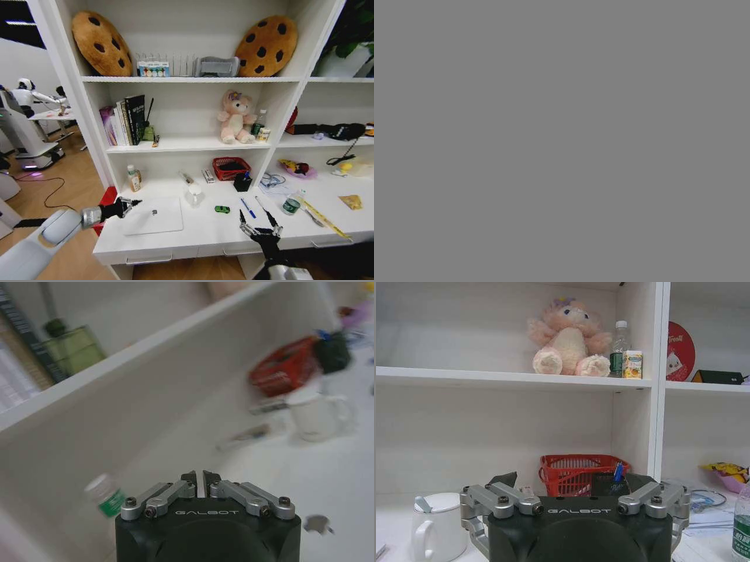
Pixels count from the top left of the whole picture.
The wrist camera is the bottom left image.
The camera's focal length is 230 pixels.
Q1. What's the spatial distance between the jar at column 106, row 496 and pixel column 335, row 347?
A1. 27.8 inches.

Q2. Checking: how far is the jar at column 106, row 496 from my camera right now?
A2. 13.0 inches.

Q3. How far away from the viewer does pixel column 315, row 315 sit?
A3. 29.5 inches.

Q4. I need to know which is nearer the camera, pixel column 277, row 322 or pixel column 59, row 432.
A4. Pixel column 59, row 432.

Q5. How far from the camera would you say pixel column 224, row 390 is?
A5. 28.4 inches.

Q6. Give me the range from the camera to pixel column 225, row 290.
A6. 24.9 inches.

